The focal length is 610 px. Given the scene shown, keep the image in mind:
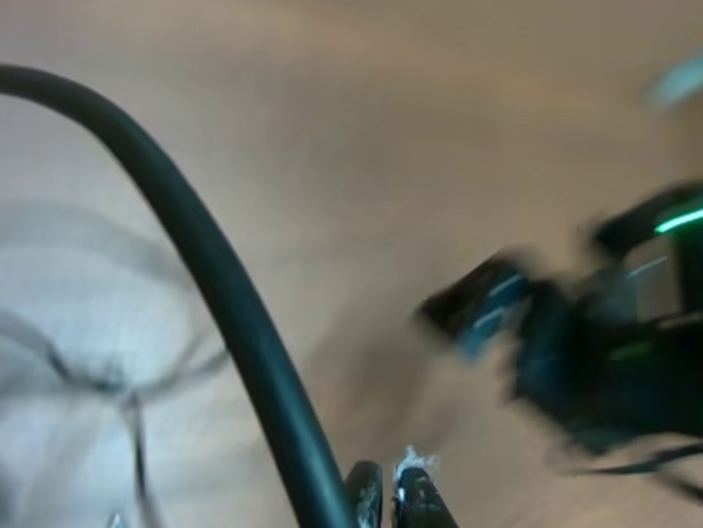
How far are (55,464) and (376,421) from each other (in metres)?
0.25

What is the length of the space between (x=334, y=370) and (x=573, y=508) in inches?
12.31

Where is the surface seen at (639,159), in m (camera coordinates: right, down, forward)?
(0.413, -0.150, 0.848)

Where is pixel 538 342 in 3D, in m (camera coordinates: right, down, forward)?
(0.099, 0.041, 0.317)

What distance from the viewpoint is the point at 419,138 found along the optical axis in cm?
65.1

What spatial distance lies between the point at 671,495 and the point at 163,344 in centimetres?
61.9

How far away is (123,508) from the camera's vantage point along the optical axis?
0.43 metres

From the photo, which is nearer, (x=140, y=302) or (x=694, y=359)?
(x=694, y=359)

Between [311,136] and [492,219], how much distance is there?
225 millimetres

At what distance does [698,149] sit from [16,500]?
3.137 ft

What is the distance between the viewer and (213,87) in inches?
21.60

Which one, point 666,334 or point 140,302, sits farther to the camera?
point 140,302

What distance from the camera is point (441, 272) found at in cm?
62.1

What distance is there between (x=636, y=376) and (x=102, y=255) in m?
0.38

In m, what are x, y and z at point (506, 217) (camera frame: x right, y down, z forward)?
(0.176, -0.052, 0.685)

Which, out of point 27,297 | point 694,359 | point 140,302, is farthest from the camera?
point 140,302

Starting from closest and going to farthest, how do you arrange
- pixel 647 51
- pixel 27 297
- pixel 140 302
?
pixel 27 297 < pixel 140 302 < pixel 647 51

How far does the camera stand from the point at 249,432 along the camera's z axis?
19.15 inches

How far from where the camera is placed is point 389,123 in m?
0.64

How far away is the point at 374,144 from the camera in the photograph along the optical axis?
2.036 ft

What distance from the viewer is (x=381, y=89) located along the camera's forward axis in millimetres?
643

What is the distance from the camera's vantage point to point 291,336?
52.4 centimetres

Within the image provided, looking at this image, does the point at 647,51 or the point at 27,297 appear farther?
the point at 647,51
